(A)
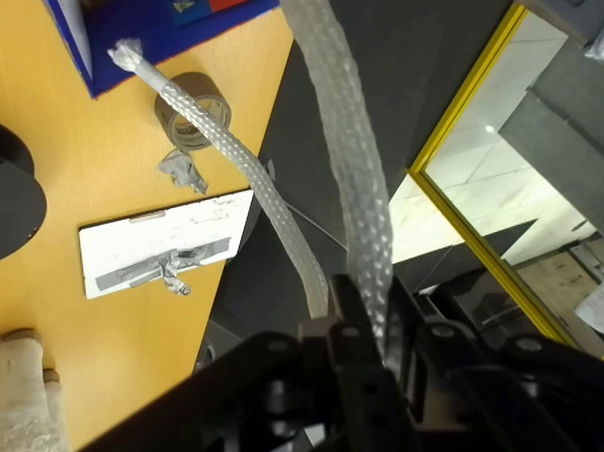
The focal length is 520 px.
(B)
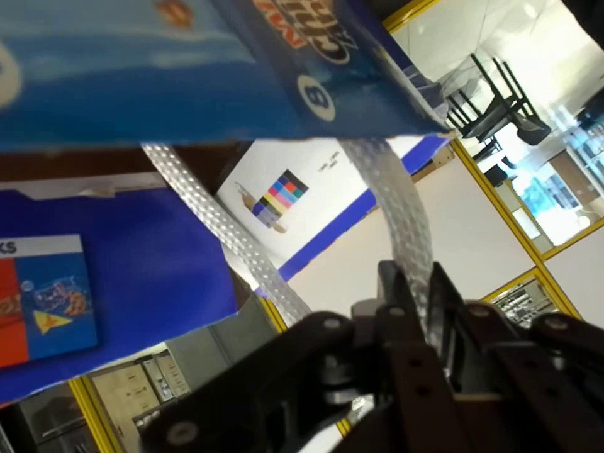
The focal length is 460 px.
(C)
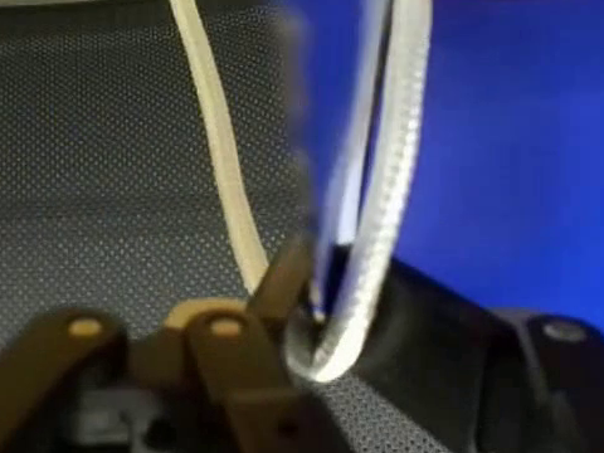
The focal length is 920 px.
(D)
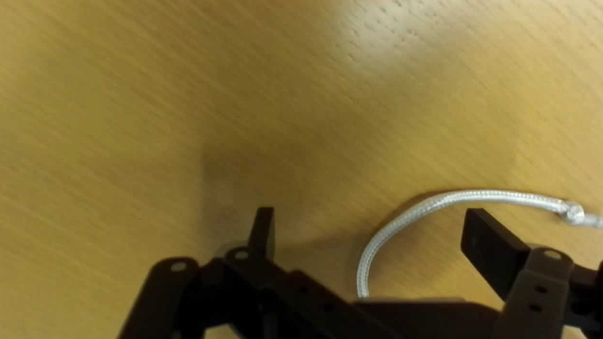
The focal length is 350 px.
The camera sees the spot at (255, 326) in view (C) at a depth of 5.0 in.
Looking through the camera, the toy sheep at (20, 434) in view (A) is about 28.5 in away.
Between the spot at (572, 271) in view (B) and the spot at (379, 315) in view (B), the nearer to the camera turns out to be the spot at (379, 315) in view (B).
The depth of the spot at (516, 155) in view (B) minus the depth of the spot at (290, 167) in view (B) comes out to 191.8 in.
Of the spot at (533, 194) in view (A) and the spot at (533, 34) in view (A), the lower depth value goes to the spot at (533, 34) in view (A).
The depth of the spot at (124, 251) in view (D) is 7.4 in.
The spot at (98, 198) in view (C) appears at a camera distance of 16.4 in.
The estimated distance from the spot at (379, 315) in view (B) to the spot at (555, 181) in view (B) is 213.8 in.
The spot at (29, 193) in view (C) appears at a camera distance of 16.2 in.
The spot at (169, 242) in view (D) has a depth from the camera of 7.4 in.
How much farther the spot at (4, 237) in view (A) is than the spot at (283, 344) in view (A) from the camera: 19.2 in.
